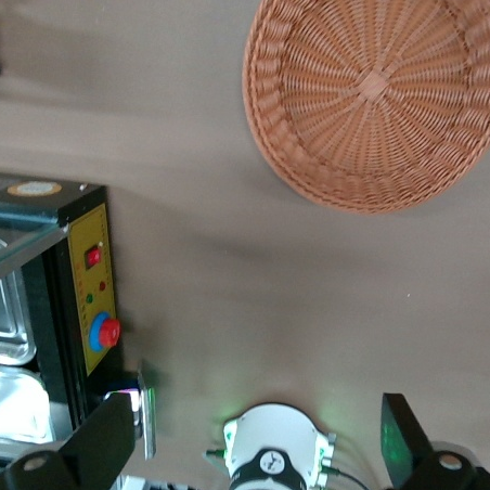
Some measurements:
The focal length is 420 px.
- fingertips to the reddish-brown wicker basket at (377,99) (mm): 435
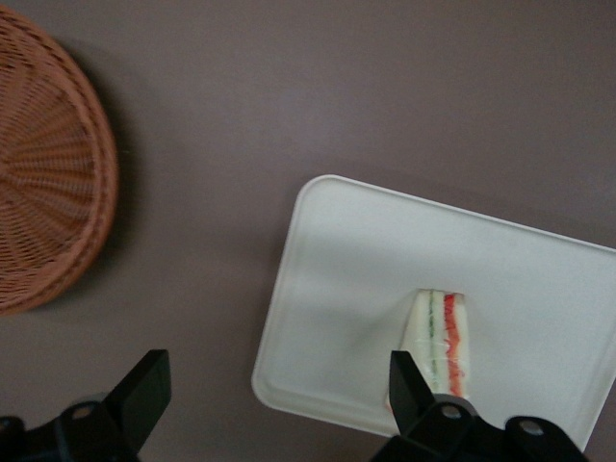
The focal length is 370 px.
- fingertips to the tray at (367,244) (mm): 241
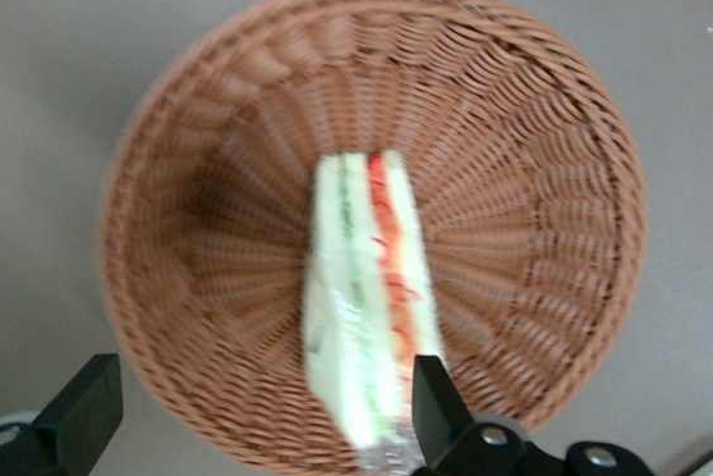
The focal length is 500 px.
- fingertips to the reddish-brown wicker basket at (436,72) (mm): 195
